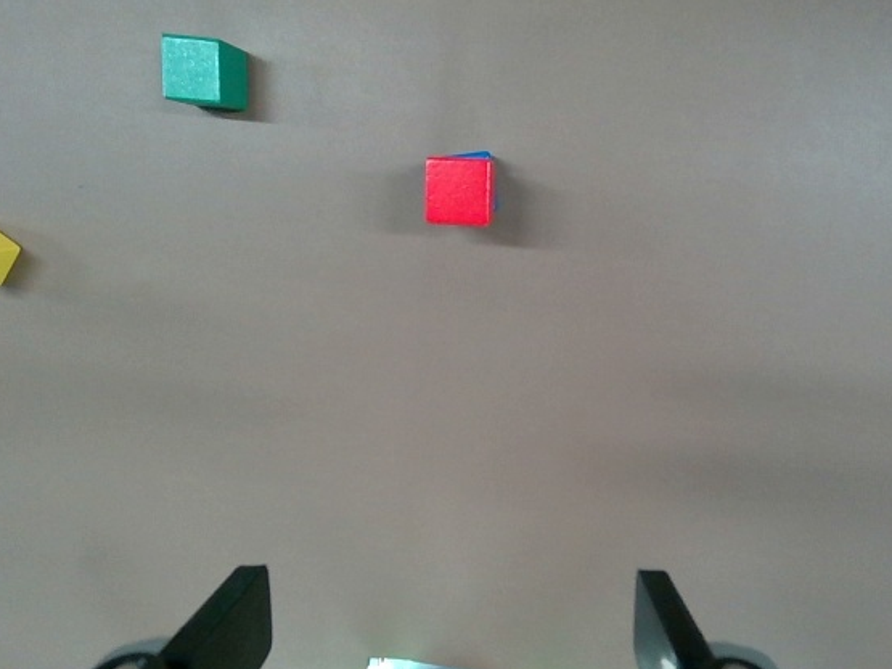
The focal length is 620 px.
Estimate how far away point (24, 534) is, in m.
0.69
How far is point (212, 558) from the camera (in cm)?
68.3
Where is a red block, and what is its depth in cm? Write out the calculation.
Position in the image: (460, 192)
Opposite edges: (460, 155), (460, 225)
Span in the image = 225 - 155 = 70 px
True span: about 5.2 cm
Depth = focal length * true span / span in the image = 620 * 5.2 / 70 = 46.1 cm
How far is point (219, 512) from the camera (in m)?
0.67
